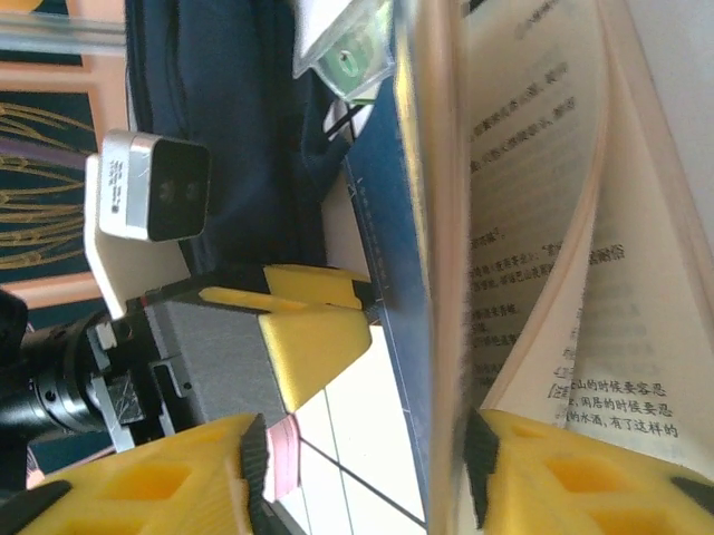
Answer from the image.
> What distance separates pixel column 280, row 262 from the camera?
0.246 m
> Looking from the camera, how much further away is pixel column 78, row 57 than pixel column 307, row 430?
0.402 m
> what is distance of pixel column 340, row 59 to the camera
0.159 m
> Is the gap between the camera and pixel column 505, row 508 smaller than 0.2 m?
yes
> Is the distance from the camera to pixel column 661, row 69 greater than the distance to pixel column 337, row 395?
no
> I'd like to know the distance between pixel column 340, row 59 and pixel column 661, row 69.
0.103 m
